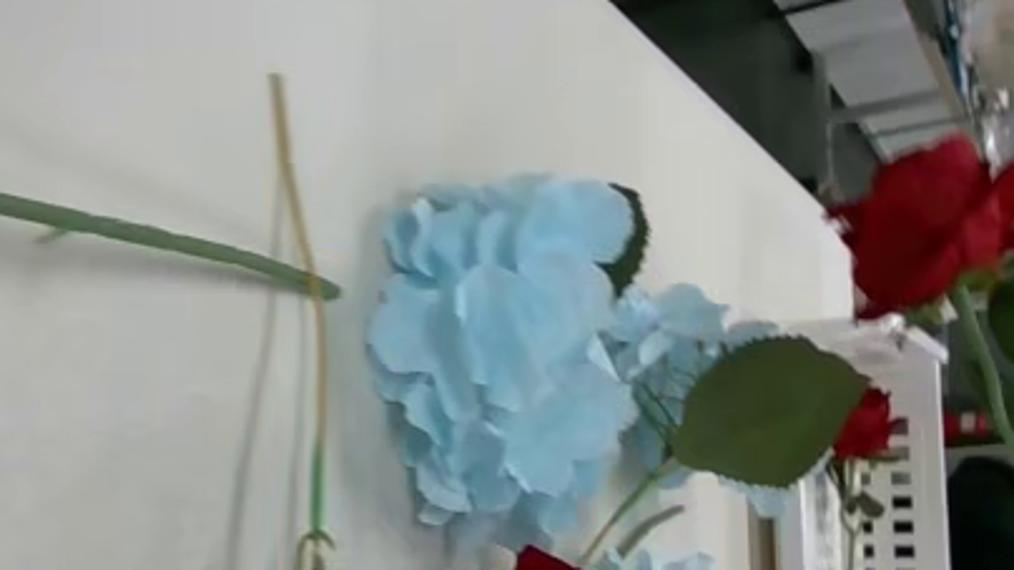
Pushing the serrated green leaf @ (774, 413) from its left side in the image, would it travel toward the middle or the edge of the photo?
the edge

If depth keying removed only the more distant of the rose @ (869, 440) and the serrated green leaf, would the serrated green leaf disappear from the picture?
no

